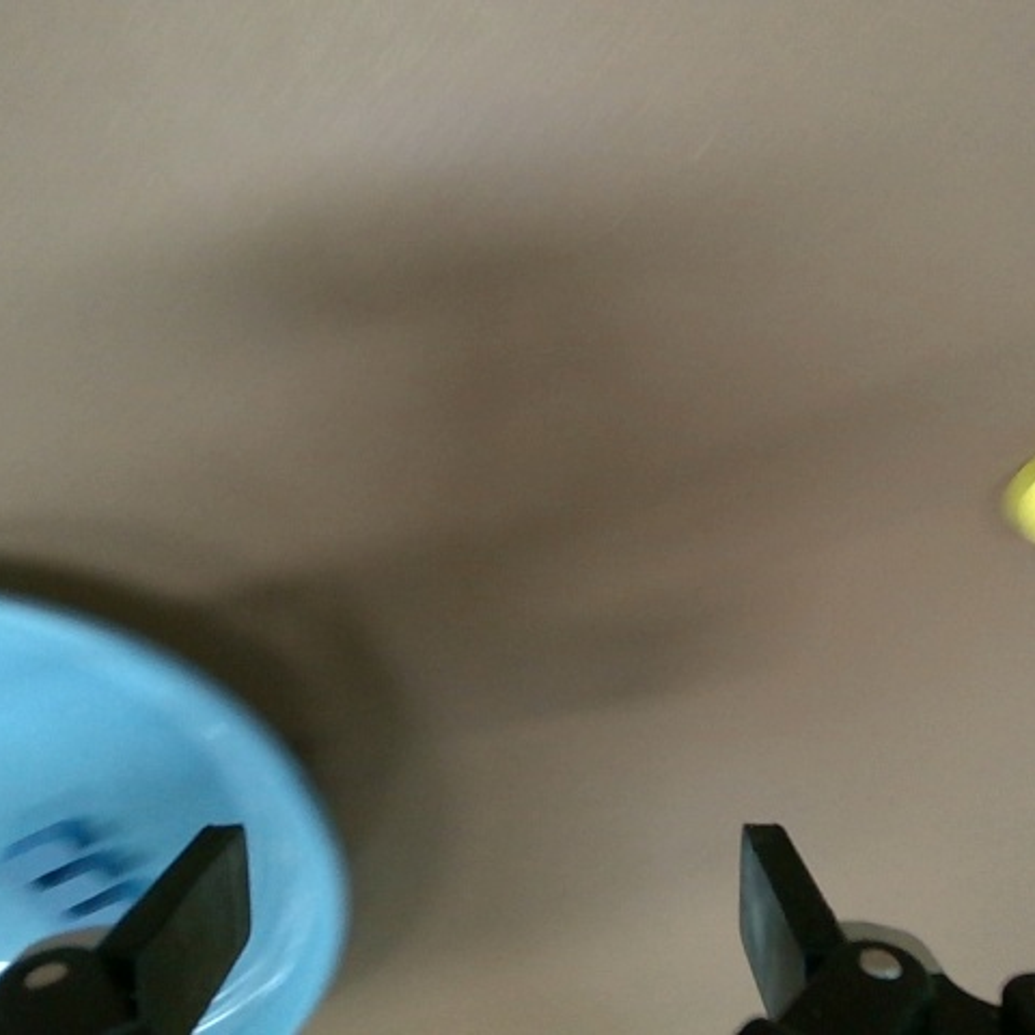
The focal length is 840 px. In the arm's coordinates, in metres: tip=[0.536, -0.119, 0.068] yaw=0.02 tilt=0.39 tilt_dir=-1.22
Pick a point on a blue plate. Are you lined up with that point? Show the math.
Blue plate: at (42, 755)
Where the gripper would land: (476, 637)
Gap right in the image ≈ -0.116 m
Gap up in the image ≈ -0.020 m
Image right, in the arm's axes = (cos(yaw), sin(yaw)) = (cos(0.02), sin(0.02)) = (1.000, 0.020)
Image up, in the arm's axes = (-sin(yaw), cos(yaw)) = (-0.020, 1.000)
Move = gap right × image right + gap up × image up = -0.116 × (1.000, 0.020) + (-0.020) × (-0.020, 1.000) = (-0.116, -0.022) m
Target = tip + move = (0.536, -0.119) + (-0.116, -0.022) = (0.420, -0.141) m
Length of the move = √((-0.116)² + (-0.022)²) = 0.118 m
Lined up (within 0.02 m)? 0.118 ≥ 0.02, so no
